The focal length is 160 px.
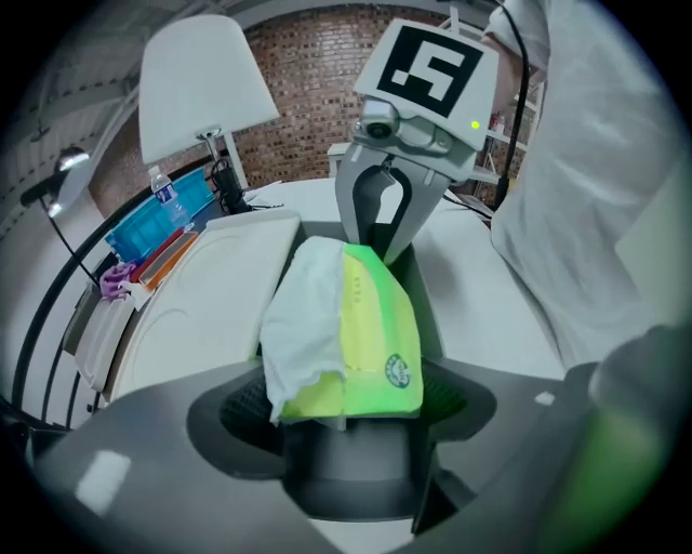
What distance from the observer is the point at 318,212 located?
0.347m

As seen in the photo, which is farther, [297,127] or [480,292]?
[297,127]

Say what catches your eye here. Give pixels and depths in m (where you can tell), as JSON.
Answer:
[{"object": "blue box", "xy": [162, 211]}, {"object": "pack", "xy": [362, 335], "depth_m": 0.090}]

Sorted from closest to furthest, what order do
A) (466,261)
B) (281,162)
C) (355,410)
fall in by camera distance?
(355,410) → (466,261) → (281,162)

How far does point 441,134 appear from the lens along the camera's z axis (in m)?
0.083

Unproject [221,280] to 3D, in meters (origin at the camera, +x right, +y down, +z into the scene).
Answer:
(-0.110, 0.005, 0.123)

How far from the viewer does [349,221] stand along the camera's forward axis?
0.505ft

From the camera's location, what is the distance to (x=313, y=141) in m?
1.534

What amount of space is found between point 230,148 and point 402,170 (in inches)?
94.10

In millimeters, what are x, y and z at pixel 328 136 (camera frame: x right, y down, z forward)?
(-201, -1554, 1500)

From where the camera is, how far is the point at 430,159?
0.101m

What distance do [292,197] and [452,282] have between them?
17.21 inches

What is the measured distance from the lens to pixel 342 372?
80mm

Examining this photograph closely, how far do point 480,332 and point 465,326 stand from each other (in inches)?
0.79

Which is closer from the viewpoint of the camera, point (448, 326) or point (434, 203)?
point (434, 203)

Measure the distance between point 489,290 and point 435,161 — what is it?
0.187m

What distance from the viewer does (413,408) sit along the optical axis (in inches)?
2.85

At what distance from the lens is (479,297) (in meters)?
0.178
